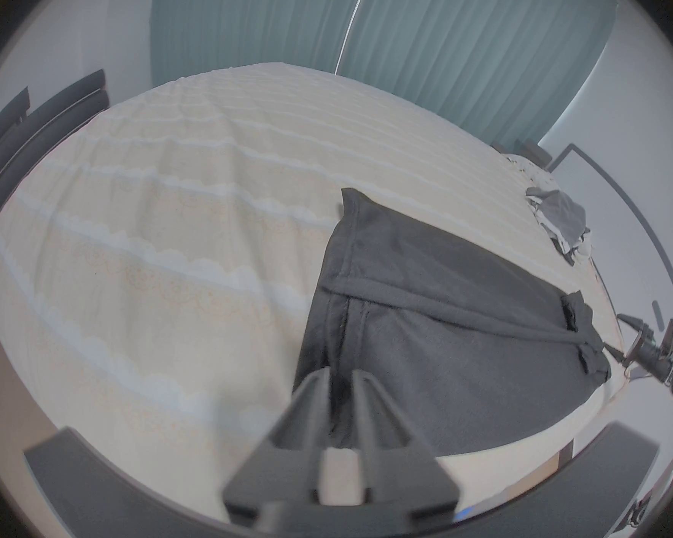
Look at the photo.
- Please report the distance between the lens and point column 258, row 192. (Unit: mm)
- That's 165 millimeters.
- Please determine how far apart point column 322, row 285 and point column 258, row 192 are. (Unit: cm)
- Somewhere around 10.8 centimeters.
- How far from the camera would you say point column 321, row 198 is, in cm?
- Roughly 18.1 centimeters.
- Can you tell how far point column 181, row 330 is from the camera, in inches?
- It's roughly 3.5 inches from the lens.
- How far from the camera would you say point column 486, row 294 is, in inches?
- It's about 6.7 inches away.
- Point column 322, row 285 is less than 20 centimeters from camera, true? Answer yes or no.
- yes
